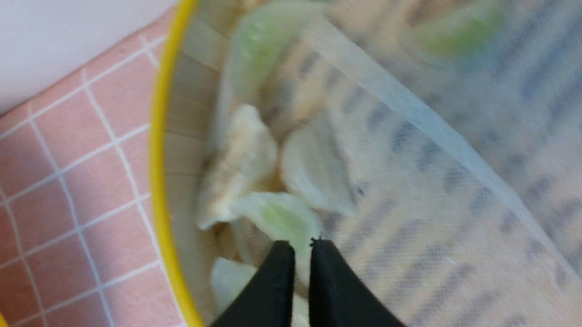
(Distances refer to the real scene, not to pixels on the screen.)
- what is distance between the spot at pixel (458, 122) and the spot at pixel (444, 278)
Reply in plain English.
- It comes to 7.0 centimetres.
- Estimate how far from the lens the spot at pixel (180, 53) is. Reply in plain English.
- The spot at pixel (180, 53) sits about 17.3 centimetres away.
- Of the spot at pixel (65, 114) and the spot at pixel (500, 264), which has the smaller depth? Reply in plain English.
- The spot at pixel (500, 264), I think.
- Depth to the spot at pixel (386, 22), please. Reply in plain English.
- Its depth is about 17.9 centimetres.
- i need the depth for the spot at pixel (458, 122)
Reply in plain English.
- That's 17.8 centimetres.
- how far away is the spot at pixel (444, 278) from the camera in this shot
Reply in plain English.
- Approximately 18.5 centimetres.
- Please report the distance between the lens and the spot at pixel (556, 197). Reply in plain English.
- 17.3 centimetres.
